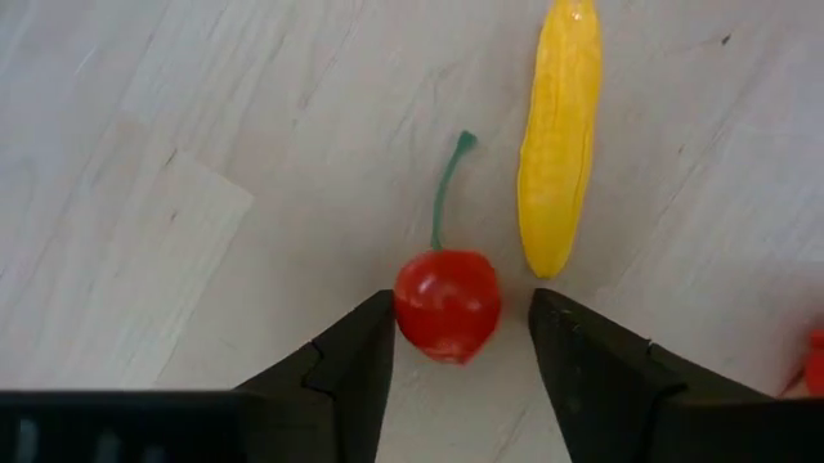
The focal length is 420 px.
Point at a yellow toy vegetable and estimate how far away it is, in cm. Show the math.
Pixel: (556, 149)
Edge pixels: (525, 133), (590, 141)
Size in the image = √((590 − 525)² + (141 − 133)²) = 65 px
Real size ≈ 1.5 cm
Depth = focal length × real size / size in the image = 420 × 1.5 / 65 = 9.7 cm
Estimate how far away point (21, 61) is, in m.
0.11
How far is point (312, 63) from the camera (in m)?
0.10
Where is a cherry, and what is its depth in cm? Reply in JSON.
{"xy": [447, 295], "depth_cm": 9.0}
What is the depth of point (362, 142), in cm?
10.3
